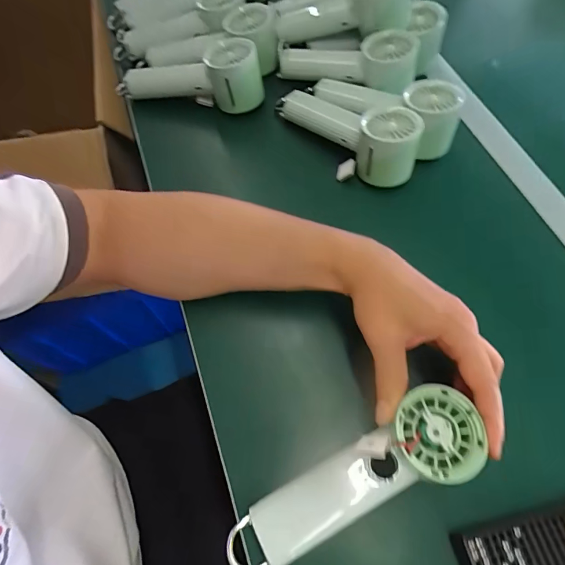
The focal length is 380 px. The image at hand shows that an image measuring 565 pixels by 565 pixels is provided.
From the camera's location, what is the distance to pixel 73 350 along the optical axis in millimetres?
521

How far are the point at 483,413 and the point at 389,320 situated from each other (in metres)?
0.090

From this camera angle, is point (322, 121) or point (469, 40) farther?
point (469, 40)

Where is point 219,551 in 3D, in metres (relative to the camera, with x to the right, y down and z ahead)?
(-0.082, 0.346, 0.486)

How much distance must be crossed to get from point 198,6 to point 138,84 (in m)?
0.133

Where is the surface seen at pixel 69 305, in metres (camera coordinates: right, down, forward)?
(-0.289, 0.032, 0.513)

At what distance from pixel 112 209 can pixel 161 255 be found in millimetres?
58

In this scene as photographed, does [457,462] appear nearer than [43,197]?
Yes

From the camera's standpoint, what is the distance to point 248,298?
37.1 centimetres

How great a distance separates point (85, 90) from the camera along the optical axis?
0.702 meters

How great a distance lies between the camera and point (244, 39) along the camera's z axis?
0.456 meters

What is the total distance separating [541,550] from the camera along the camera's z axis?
27.2 cm

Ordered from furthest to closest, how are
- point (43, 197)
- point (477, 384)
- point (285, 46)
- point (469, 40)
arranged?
1. point (469, 40)
2. point (285, 46)
3. point (43, 197)
4. point (477, 384)

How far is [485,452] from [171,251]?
0.299 m

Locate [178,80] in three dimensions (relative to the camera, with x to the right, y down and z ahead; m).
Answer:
(-0.130, -0.252, 0.470)

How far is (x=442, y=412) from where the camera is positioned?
281mm

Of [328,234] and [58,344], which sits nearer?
[328,234]

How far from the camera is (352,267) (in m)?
0.297

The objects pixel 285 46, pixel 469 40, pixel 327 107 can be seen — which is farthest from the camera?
pixel 469 40

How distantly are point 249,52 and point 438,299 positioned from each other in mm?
362

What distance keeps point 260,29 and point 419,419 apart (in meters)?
0.524

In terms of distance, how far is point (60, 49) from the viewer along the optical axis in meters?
0.661

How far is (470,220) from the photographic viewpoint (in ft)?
1.627
